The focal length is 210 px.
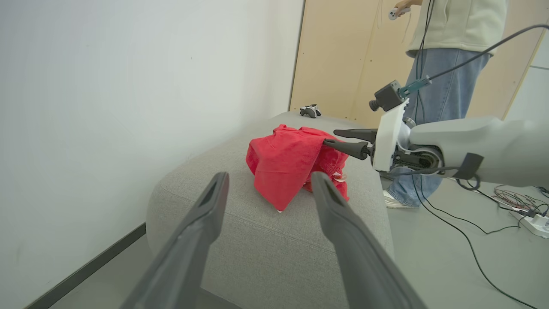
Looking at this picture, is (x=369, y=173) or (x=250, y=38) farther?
(x=250, y=38)

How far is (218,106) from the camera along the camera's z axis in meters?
1.10

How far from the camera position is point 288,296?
41.7 cm

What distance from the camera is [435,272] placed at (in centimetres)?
79.0

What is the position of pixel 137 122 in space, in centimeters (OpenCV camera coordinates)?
(-46.1, -13.9, 68.8)

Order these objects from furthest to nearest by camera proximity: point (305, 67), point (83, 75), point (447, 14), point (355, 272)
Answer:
point (305, 67) > point (447, 14) > point (83, 75) > point (355, 272)

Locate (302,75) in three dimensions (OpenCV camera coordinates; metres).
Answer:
(0.268, -0.848, 1.985)

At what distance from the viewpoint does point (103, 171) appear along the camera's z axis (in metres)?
0.61

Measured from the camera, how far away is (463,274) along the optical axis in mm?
788

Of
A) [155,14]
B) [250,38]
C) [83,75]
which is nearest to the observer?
[83,75]

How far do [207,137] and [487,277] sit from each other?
1368 mm

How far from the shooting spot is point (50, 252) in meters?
0.52

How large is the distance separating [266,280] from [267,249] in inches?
2.75

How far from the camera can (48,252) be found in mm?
510

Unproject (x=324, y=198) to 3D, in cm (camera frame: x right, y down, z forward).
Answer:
(2.4, 1.6, 10.1)

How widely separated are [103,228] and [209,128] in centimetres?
61.3

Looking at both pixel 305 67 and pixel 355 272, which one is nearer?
pixel 355 272

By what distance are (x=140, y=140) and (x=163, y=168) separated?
16.3 centimetres

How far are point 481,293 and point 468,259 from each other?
186mm

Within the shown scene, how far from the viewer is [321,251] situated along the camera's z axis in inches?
15.70

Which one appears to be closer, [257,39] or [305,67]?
[257,39]

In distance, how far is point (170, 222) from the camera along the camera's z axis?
0.48m

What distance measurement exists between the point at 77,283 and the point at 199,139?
68.3 centimetres
